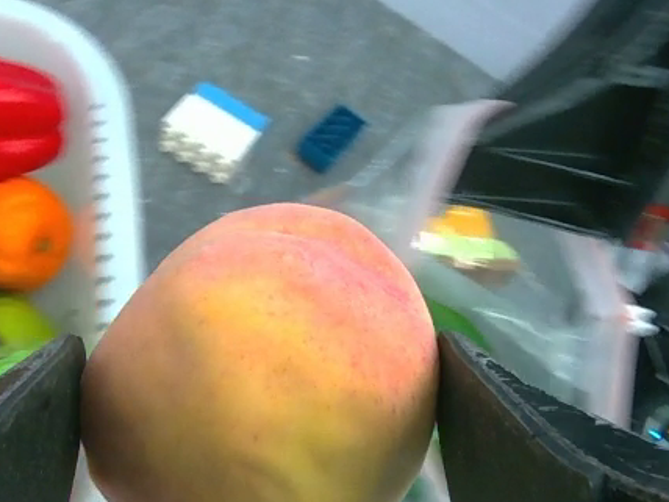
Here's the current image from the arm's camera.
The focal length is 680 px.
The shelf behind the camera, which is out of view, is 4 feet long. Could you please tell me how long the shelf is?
The shelf is 4 feet long.
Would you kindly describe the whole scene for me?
A round, peach-like fruit in yellow and pink is held between two dark gripper fingers in the foreground. On the left is a white basket with colourful produce-like items in it, and on the right is a clear plastic bag with some items around it. A few small blocks lie on the grey surface behind.
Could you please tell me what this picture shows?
A gripper with dark fingers is holding a peach-like fruit above a grey surface, with a white basket and a clear plastic bag nearby.
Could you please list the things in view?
Peach-like fruit, gripper fingers, white basket, red item, orange fruit, green items, small blocks, clear plastic bag
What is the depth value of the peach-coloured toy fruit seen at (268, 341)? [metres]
0.116 metres
